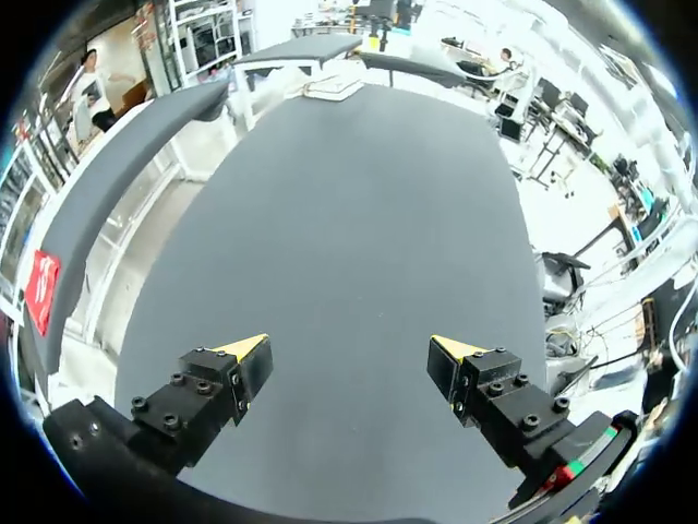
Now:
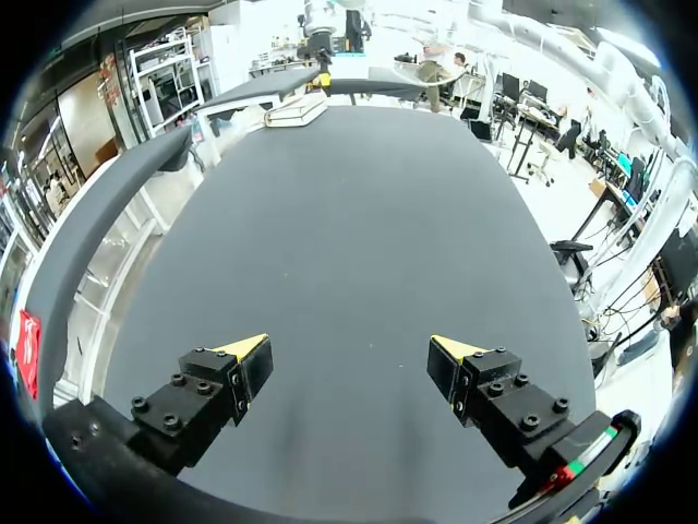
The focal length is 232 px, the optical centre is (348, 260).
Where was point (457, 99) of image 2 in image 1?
[496, 92]
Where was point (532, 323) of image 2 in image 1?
[497, 314]
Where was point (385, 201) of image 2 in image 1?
[398, 187]
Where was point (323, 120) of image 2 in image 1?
[358, 98]
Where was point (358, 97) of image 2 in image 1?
[396, 76]
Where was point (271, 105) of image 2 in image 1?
[309, 70]
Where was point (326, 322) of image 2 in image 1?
[333, 275]
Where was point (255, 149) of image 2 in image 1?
[292, 117]
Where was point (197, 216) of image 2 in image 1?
[235, 173]
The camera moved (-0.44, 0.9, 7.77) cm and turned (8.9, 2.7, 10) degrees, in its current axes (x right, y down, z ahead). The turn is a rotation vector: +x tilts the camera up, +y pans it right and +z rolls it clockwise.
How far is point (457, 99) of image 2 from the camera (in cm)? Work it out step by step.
Same point in image 1: (496, 92)
Lens distortion: too large to triangulate
Estimated depth ≈ 328.7 cm
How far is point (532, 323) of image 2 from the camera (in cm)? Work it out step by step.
Same point in image 1: (497, 314)
Lens distortion: too large to triangulate
Estimated depth ≈ 22.2 cm
